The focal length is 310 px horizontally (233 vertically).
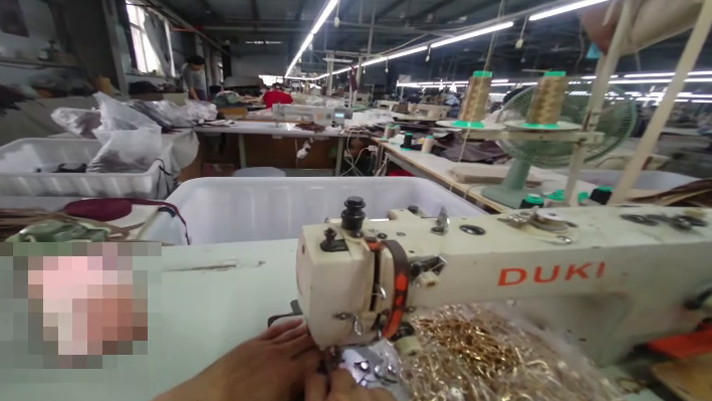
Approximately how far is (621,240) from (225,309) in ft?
1.464

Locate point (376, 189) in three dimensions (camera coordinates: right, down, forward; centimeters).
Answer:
(8.5, -6.7, 134.8)

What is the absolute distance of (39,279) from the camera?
26.4 cm

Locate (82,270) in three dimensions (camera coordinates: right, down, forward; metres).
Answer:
(-0.264, 0.088, 0.294)

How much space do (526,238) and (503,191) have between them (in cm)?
88.3

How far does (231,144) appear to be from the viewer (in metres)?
2.551

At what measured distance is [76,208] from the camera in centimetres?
70.9

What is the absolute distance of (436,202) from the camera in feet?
3.906

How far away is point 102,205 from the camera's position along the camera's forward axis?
738 mm

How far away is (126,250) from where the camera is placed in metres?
0.324

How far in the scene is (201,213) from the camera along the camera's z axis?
3.692 ft

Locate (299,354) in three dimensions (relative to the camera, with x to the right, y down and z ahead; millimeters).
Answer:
(-59, 205, 333)

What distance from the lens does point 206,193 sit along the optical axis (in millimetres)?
1108

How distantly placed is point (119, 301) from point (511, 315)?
455mm

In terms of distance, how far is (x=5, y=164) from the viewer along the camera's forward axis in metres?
1.275
